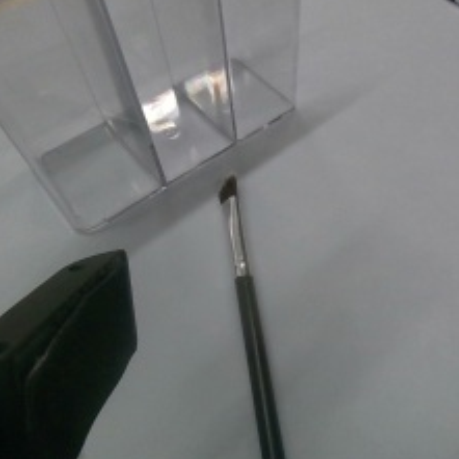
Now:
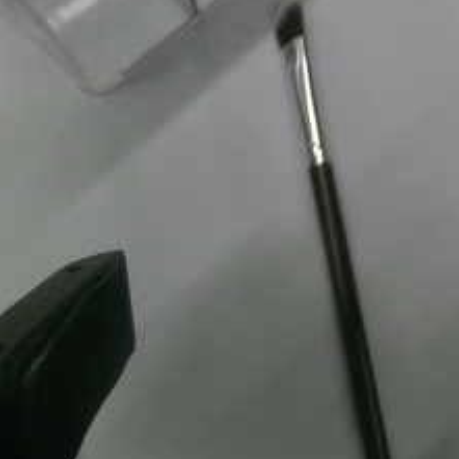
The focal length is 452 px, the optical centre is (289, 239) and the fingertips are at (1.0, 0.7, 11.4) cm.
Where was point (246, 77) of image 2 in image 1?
[194, 223]
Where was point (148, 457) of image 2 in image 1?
out of view
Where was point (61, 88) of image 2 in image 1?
[62, 229]
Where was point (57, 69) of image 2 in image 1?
[61, 218]
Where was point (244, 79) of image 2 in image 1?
[193, 224]
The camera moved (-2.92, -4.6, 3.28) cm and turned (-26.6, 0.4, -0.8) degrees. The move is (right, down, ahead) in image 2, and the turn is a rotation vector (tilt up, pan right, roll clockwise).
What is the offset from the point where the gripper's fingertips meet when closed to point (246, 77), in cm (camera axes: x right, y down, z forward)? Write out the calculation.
Same point in image 1: (194, 223)
Lens distortion: small
With the camera's turn undone = (194, 223) rotated by (26.6, -0.4, 0.8) degrees = (179, -10)
Parallax in y = -10 - 77 = -87 px
Pixels from centre = -10 - 239 = -249 px
Depth = (focal length × move down - pixels from centre × move ahead) / parallax = (452 × (-4.6) - (-249) × 3.28) / (-87) = (-2079.2 - (-816.72)) / (-87) = -1262.48 / (-87) = 14.5 cm
Right of the camera = (x - centre x) × depth / focal length = (246 - 289) × 14.5 / 452 = -1.4 cm
Down from the camera = (y - centre y) × depth / focal length = (77 - 239) × 14.5 / 452 = -5.2 cm
From the fingertips = (right, down, depth) - fingertips = (-1.4, -5.2, 14.5) - (1.0, 0.7, 11.4) = (-2.4, -5.9, 3.1) cm
Between the fingers? no
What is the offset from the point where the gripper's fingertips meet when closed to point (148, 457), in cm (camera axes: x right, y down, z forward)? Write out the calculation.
Same point in image 1: out of view, so can't triangulate
Estimated depth ≈ 13.5 cm
Right of the camera = (x - centre x) × depth / focal length = (148 - 289) × 13.5 / 452 = -4.2 cm
Down from the camera = (y - centre y) × depth / focal length = (457 - 239) × 13.5 / 452 = 6.5 cm
From the fingertips = (right, down, depth) - fingertips = (-4.2, 6.5, 13.5) - (1.0, 0.7, 11.4) = (-5.2, 5.8, 2.1) cm
Between the fingers? no
